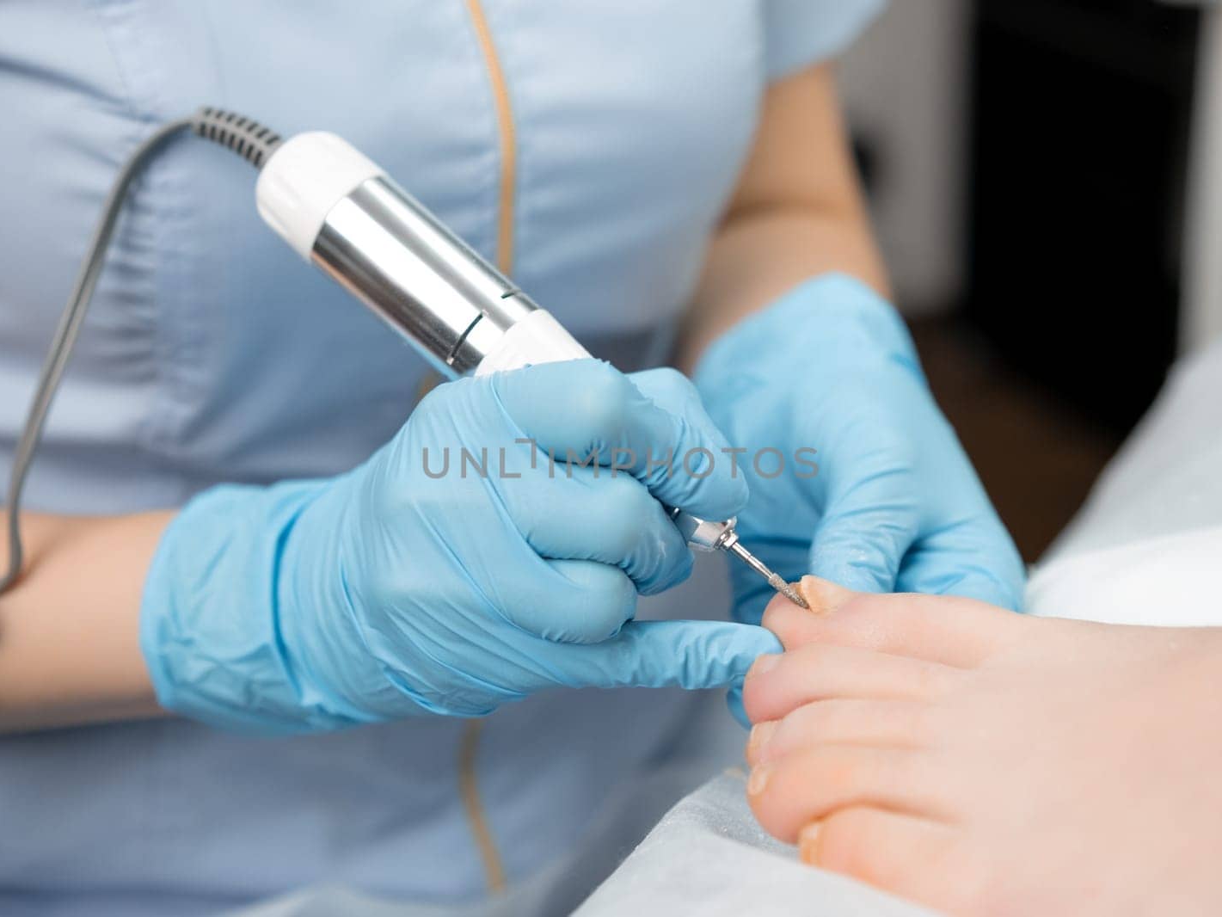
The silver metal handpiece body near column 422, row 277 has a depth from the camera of 17 inches.
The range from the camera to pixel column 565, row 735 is 22 inches.
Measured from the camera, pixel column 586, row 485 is 16 inches away.
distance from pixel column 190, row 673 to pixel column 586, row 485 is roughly 5 inches
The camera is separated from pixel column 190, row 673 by 18 inches.
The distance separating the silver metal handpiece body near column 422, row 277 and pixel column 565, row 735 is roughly 7 inches.
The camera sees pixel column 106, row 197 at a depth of 18 inches.
